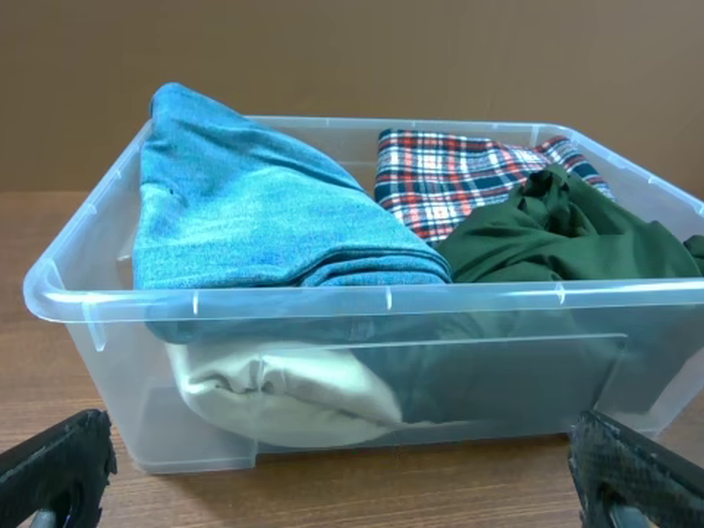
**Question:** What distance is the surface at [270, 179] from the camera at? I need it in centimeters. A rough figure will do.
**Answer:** 34 cm

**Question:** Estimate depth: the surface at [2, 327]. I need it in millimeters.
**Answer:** 361 mm

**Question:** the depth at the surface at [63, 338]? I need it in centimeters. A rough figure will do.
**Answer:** 36 cm

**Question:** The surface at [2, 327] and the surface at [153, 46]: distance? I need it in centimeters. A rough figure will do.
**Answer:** 32 cm

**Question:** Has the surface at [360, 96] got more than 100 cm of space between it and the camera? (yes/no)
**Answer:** No

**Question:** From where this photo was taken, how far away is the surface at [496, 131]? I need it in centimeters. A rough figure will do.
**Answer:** 44 cm

